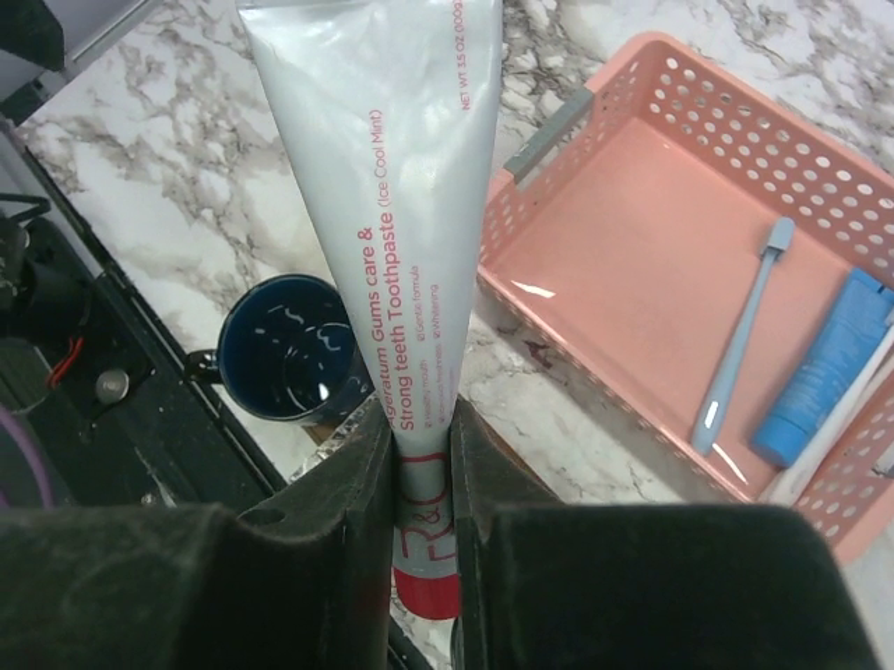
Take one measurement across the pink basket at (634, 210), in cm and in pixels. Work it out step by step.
Physical span ≈ 24.6 cm
Opposite edges: (522, 151), (812, 338)
Apparent span = √((812 − 522)² + (338 − 151)²) = 345 px
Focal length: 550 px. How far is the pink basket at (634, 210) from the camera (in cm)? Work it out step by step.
Distance = focal length × physical span / apparent span = 550 × 24.6 / 345 = 39.2 cm
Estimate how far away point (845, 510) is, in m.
0.305
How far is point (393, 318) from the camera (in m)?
0.112
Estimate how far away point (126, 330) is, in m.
0.466
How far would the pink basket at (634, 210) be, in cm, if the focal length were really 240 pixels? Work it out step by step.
Distance = focal length × physical span / apparent span = 240 × 24.6 / 345 = 17.1 cm
